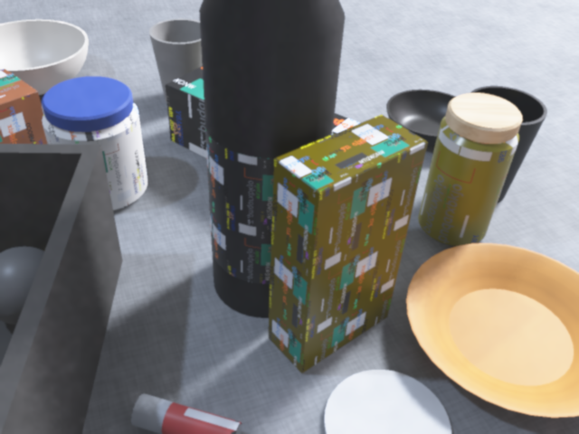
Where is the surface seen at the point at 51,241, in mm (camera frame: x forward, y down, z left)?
(363, 15, 144)

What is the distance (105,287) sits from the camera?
1.508ft

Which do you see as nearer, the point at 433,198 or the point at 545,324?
the point at 545,324

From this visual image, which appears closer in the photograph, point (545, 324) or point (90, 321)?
point (90, 321)

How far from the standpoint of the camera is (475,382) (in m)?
0.424

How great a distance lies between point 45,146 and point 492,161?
347 mm

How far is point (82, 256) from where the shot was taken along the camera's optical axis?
39.7 cm

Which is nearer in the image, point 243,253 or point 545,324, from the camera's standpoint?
point 243,253

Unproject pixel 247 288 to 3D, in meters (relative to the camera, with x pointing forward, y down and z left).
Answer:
(0.460, 0.055, 0.032)

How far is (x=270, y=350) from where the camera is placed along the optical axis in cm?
45.6

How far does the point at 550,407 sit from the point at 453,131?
0.221 meters

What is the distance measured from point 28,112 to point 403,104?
41.7 cm

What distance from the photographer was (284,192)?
1.183ft

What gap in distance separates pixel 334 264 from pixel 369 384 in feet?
0.349

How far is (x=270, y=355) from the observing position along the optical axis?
0.452 m

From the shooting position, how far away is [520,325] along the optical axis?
1.575ft

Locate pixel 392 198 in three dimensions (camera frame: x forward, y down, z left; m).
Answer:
(0.386, -0.012, -0.066)

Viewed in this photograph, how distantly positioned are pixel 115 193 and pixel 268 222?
0.204 meters

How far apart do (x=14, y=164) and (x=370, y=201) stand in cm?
26.1

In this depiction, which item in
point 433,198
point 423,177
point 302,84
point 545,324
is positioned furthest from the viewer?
point 423,177

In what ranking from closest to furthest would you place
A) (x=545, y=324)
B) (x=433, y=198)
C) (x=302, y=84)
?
1. (x=302, y=84)
2. (x=545, y=324)
3. (x=433, y=198)

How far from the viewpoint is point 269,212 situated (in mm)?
408

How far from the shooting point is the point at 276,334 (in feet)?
1.474
